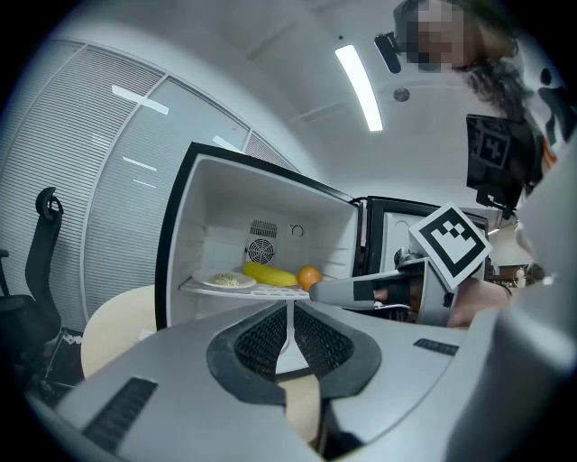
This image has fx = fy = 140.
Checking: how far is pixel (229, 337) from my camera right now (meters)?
0.057
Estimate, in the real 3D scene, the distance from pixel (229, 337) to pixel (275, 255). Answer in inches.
15.5
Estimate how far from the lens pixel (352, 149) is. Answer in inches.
103.7
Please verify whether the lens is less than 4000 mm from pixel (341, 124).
yes
